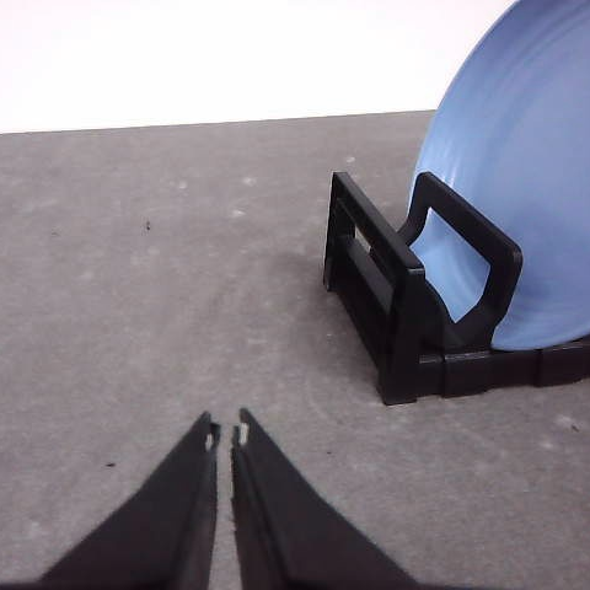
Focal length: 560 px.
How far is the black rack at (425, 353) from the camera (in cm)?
30.4
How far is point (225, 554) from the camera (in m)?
0.221
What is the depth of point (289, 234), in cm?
44.7
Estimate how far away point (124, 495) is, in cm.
24.4
